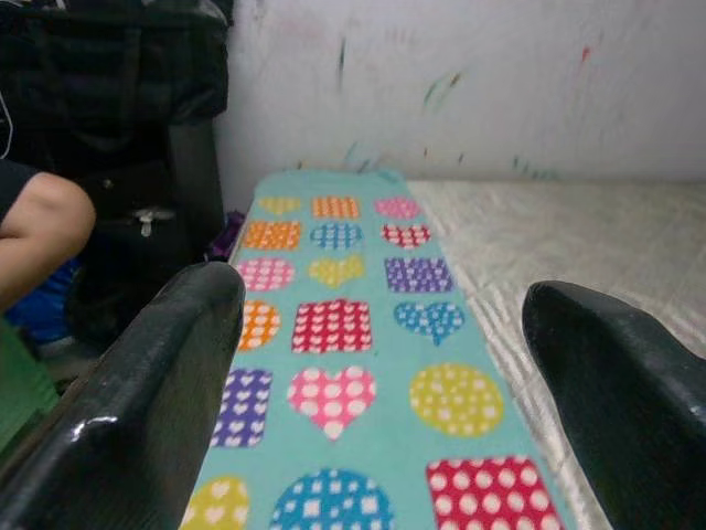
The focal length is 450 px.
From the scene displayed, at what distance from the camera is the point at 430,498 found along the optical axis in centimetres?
49.6

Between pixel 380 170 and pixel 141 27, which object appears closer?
pixel 141 27

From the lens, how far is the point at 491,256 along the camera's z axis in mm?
996

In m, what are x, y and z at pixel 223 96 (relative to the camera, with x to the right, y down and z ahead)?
(-0.320, -0.403, 1.071)

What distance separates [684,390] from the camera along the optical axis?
0.06m

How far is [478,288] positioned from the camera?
0.88 meters

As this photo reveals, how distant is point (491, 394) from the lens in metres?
0.63

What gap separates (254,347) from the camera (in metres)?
0.71

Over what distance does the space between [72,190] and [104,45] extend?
321 mm

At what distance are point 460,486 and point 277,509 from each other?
0.20 m

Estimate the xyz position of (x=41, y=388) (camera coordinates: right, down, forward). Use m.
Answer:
(-0.684, 0.264, 0.972)

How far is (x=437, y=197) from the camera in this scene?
1293 mm

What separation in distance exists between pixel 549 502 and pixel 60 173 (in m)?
1.15

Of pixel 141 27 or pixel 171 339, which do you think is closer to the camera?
pixel 171 339

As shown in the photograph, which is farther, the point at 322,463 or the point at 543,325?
the point at 322,463

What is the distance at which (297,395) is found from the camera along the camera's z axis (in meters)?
0.62

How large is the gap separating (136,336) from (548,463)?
1.932 feet

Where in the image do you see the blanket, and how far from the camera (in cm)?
(353, 331), 74.7 cm
